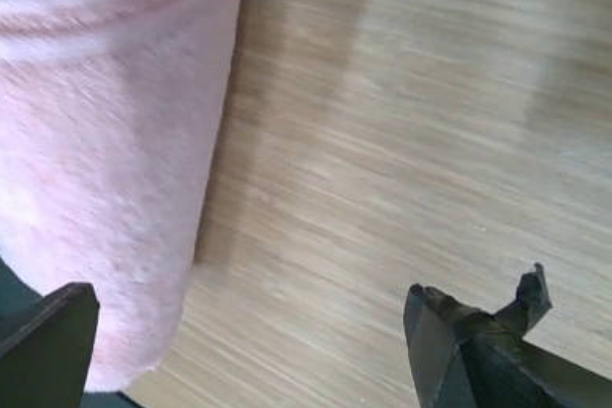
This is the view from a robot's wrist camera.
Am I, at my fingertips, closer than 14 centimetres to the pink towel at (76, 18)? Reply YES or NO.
YES
